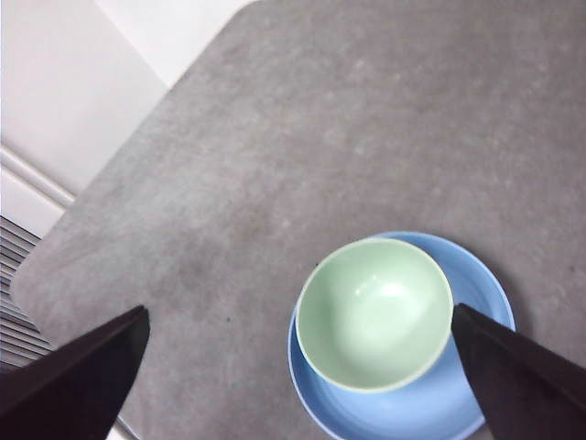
If I jog the gripper right, will it be heading away from the blue plate at pixel (436, 407)? Yes or no? -> no
Can you say whether moving the gripper left would take it toward the green bowl at pixel (373, 320)? Yes or no? -> no
Is 9.9 centimetres forward too short, in the sense that the gripper's fingertips would stop short of the green bowl at pixel (373, 320)? Yes or no? -> yes
